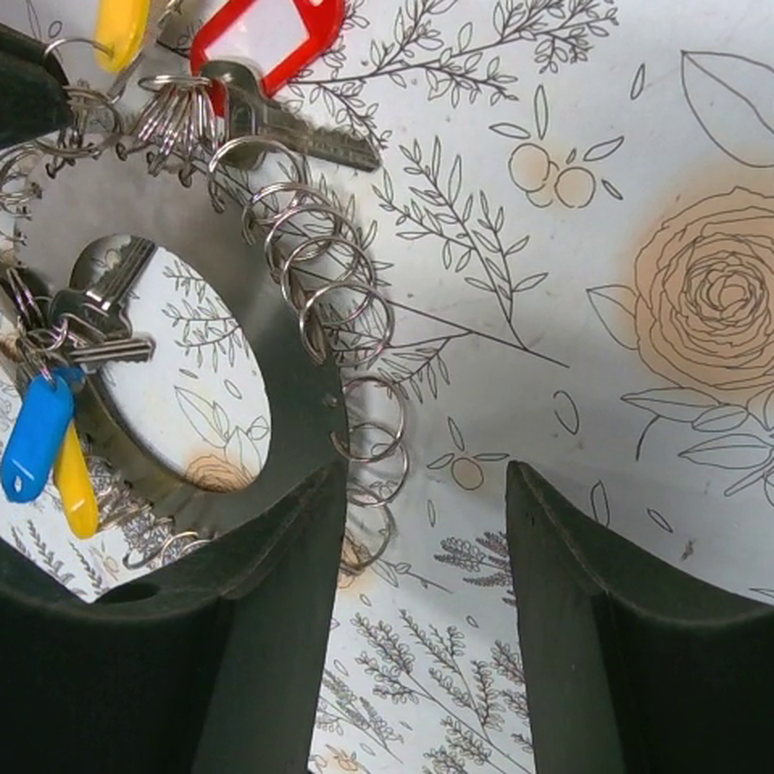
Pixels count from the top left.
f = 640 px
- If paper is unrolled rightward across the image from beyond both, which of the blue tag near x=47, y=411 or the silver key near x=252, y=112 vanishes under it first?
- the blue tag
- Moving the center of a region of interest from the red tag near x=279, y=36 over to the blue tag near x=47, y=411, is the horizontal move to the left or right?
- left
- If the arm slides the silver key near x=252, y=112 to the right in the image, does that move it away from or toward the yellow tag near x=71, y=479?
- away from
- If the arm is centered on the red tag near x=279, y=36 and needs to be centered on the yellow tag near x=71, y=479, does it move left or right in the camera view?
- left
